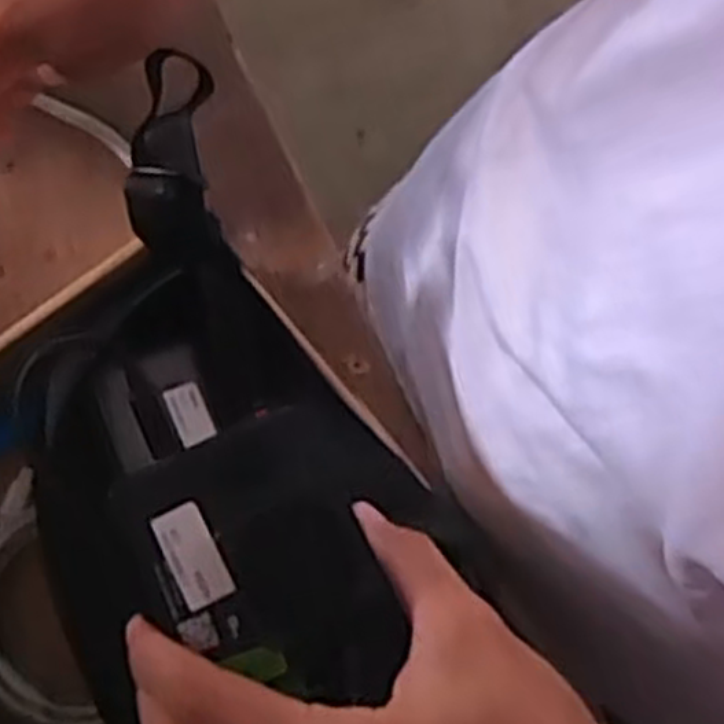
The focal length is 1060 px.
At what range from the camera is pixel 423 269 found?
507mm

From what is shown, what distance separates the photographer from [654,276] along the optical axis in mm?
328

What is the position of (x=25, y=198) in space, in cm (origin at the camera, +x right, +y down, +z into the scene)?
(-17.3, -8.3, 52.4)

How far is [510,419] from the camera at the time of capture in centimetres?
44.0

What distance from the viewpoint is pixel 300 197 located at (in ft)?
1.757

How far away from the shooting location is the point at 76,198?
52.8cm

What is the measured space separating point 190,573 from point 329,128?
1.148m

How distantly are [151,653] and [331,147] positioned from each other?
1.147 metres

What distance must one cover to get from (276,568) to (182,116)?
186 mm

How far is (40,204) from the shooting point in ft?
1.726

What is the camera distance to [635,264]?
1.109 feet

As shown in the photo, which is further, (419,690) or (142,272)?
(142,272)

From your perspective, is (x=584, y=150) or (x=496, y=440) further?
(x=496, y=440)

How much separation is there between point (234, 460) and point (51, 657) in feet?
0.599

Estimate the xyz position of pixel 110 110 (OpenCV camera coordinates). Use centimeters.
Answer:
(-12.7, -12.7, 51.4)

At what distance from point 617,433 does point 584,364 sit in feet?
0.085

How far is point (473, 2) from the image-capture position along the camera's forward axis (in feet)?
5.043

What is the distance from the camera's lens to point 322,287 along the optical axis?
1.737 ft

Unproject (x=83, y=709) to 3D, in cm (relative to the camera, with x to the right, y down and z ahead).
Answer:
(-12.0, 14.7, 46.5)

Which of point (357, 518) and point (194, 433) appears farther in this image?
point (194, 433)

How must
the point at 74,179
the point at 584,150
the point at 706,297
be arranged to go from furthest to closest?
the point at 74,179
the point at 584,150
the point at 706,297

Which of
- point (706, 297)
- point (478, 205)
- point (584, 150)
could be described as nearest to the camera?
point (706, 297)
